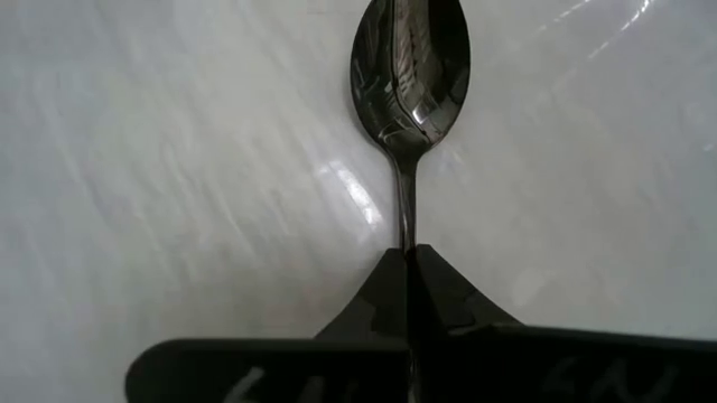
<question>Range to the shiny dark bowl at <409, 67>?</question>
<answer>It's 10.0 cm away.</answer>
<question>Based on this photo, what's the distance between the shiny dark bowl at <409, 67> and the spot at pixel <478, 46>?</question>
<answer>I get 2.7 cm.</answer>
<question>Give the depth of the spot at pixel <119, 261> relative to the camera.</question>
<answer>About 9.1 cm.</answer>
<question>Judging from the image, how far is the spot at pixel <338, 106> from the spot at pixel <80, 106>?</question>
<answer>Somewhere around 6.9 cm.</answer>
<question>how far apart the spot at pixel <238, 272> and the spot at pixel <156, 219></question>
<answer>Close to 2.5 cm.</answer>
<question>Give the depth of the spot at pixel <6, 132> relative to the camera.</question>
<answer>9.2 cm, roughly.</answer>
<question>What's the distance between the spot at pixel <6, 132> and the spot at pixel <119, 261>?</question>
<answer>It's about 4.4 cm.</answer>
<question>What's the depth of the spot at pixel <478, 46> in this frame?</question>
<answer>Maybe 11.0 cm.</answer>
